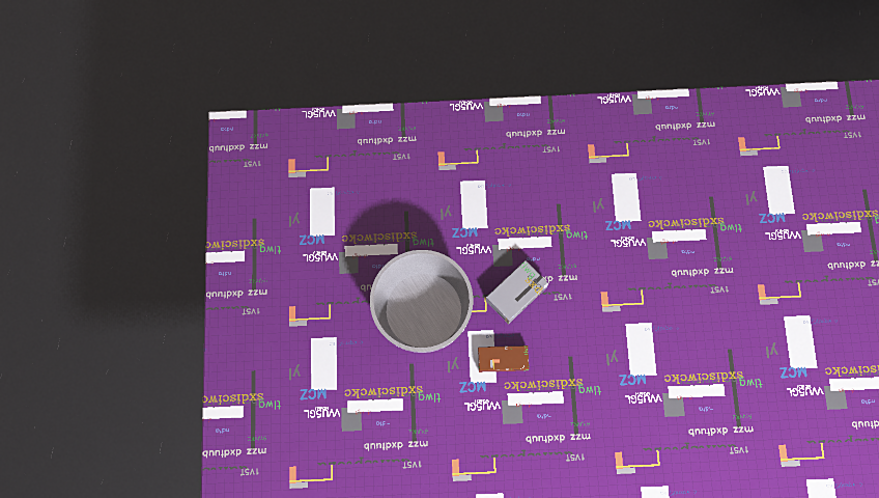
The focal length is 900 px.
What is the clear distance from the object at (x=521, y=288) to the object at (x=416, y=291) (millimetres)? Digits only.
21
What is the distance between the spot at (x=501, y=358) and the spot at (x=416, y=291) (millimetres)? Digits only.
126
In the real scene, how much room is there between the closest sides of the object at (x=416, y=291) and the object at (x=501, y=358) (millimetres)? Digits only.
26
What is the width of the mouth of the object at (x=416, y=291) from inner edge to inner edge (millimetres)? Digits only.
104
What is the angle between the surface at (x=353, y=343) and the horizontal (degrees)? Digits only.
0
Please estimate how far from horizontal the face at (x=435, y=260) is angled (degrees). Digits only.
83
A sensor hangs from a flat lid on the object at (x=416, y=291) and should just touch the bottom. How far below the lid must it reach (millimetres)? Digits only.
64
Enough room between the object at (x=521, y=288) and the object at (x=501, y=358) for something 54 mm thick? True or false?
False.
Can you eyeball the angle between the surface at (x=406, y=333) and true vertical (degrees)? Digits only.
90
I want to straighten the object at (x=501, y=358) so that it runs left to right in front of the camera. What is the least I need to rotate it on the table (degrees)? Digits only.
2
